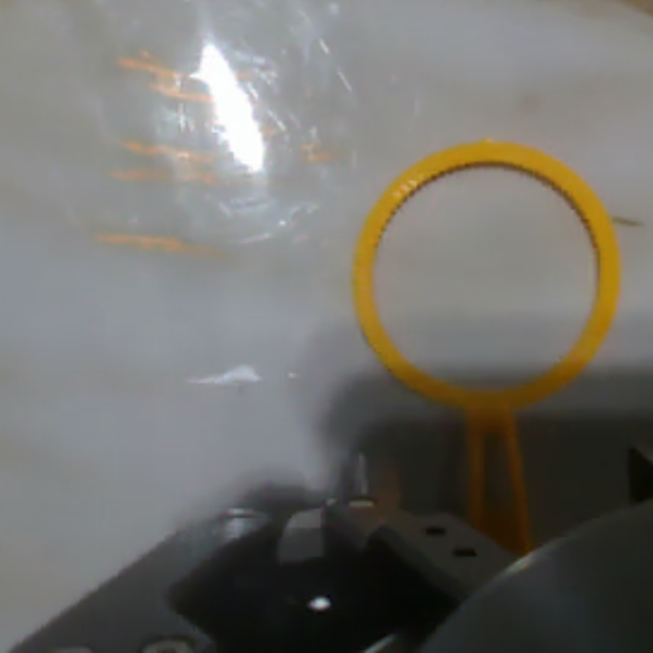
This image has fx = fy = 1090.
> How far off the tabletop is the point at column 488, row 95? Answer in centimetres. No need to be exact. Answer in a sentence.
Its height is 0cm.
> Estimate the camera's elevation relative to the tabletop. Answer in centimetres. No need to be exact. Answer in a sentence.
It's 24cm up.
